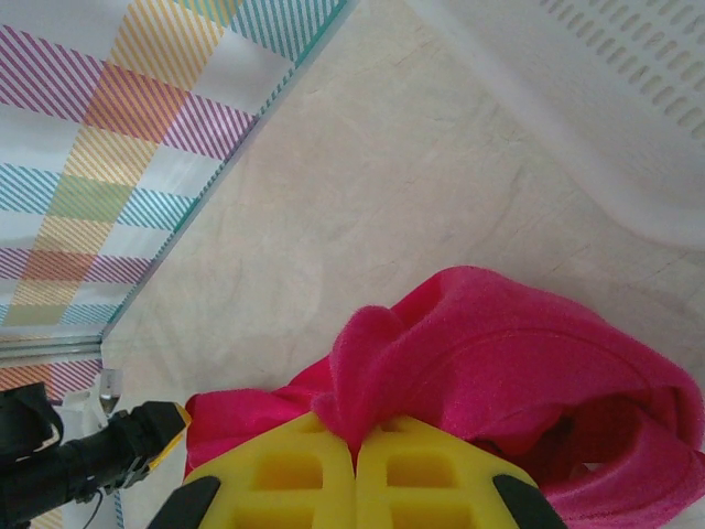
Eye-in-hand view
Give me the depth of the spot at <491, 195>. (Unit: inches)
Approx. 12.3 in
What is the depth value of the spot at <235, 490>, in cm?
Approx. 6.0 cm
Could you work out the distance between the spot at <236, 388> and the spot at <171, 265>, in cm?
Approx. 25.0 cm
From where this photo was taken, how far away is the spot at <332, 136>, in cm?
Approx. 43.2 cm
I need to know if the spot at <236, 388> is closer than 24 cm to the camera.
No
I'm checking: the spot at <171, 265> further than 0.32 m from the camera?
Yes
